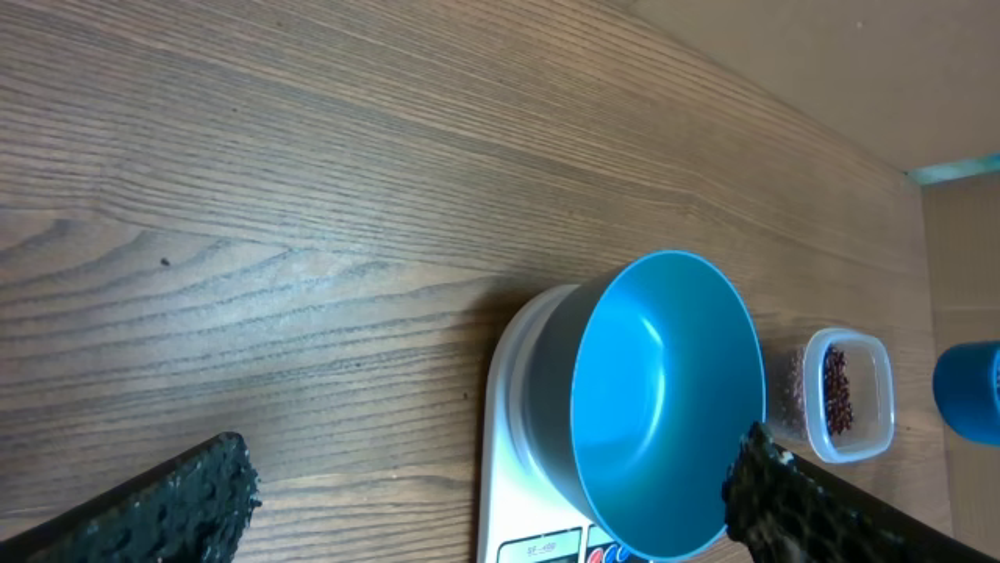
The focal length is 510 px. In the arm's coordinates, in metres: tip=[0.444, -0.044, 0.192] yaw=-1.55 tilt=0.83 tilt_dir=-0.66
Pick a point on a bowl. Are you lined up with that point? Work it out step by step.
Bowl: pixel (644, 385)
Going straight down, the gripper lands at: (276, 394)
Error right in the image: about 0.243 m
Error up in the image: about 0.002 m
Image right, in the arm's axes = (cos(yaw), sin(yaw)) = (cos(-1.55), sin(-1.55)) = (0.021, -1.000)
Image up, in the arm's axes = (-sin(yaw), cos(yaw)) = (1.000, 0.021)
Move = error right * image right + error up * image up = 0.243 * (0.021, -1.000) + 0.002 * (1.000, 0.021) = (0.007, -0.243) m
Target = tip + move = (0.444, -0.044) + (0.007, -0.243) = (0.451, -0.287) m
Length of the move = sqrt(0.007^2 + (-0.243)^2) = 0.243 m
Lined up (within 0.02 m)? 0.243 >= 0.02, so no
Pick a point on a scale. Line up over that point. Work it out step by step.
Scale: pixel (536, 530)
Going straight down, the gripper lands at: (276, 394)
Error right in the image: about 0.153 m
Error up in the image: about -0.086 m
Image right, in the arm's axes = (cos(yaw), sin(yaw)) = (cos(-1.55), sin(-1.55)) = (0.021, -1.000)
Image up, in the arm's axes = (-sin(yaw), cos(yaw)) = (1.000, 0.021)
Move = error right * image right + error up * image up = 0.153 * (0.021, -1.000) + (-0.086) * (1.000, 0.021) = (-0.083, -0.155) m
Target = tip + move = (0.444, -0.044) + (-0.083, -0.155) = (0.361, -0.199) m
Length of the move = sqrt((-0.083)^2 + (-0.155)^2) = 0.176 m
Lined up before the move (within 0.02 m)? 0.176 >= 0.02, so no
